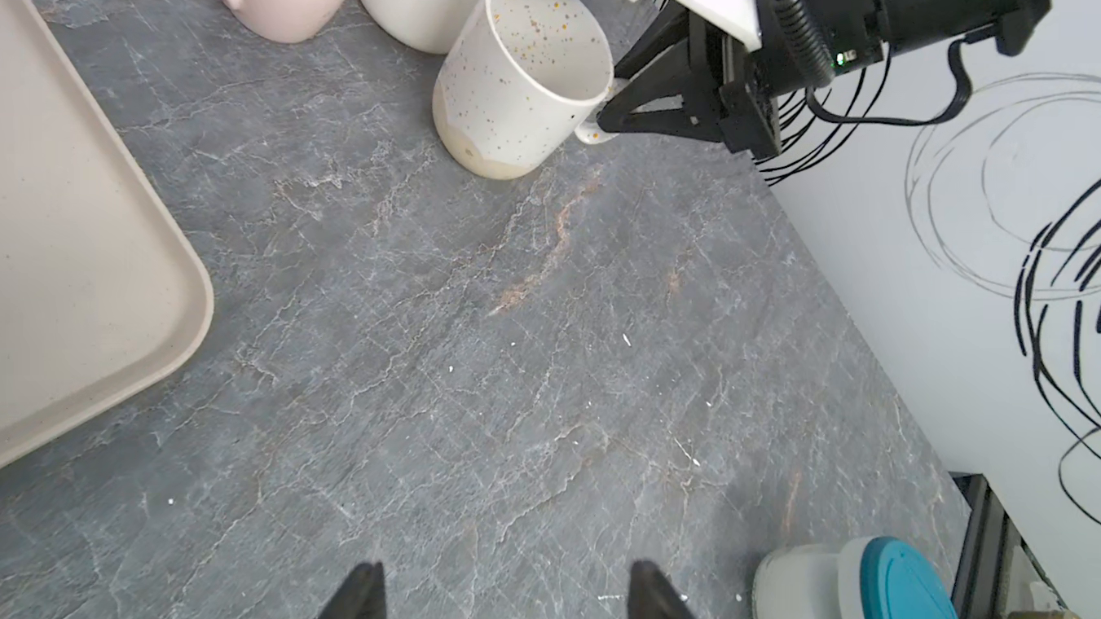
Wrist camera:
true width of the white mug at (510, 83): 8.4 centimeters
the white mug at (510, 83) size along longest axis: 12.0 centimeters
